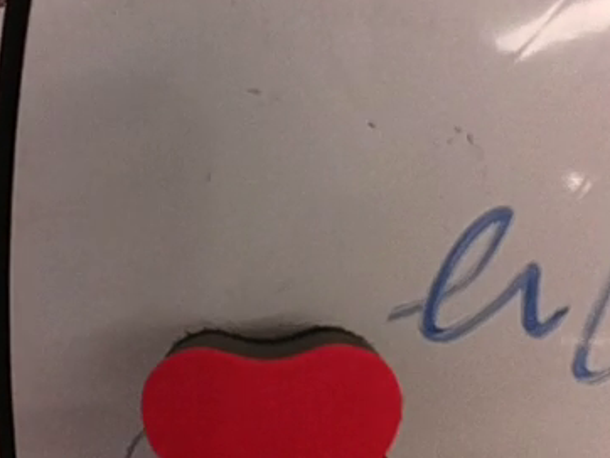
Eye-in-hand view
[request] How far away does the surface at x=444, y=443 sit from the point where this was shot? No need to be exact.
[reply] Close to 10 cm.
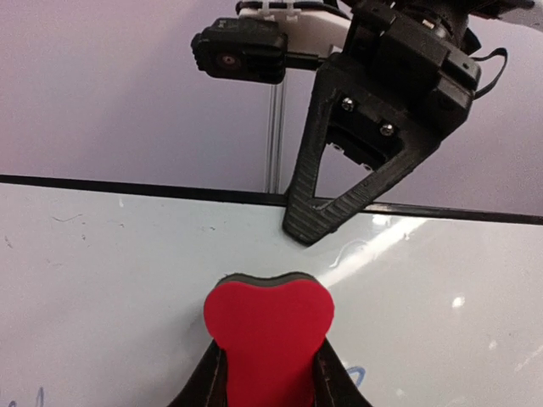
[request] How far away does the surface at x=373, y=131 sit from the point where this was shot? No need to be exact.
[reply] Close to 13 cm.
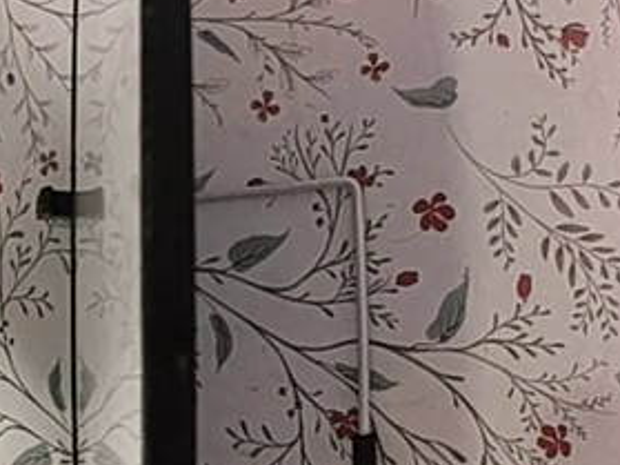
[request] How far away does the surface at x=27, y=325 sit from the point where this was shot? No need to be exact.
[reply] Close to 39 cm.
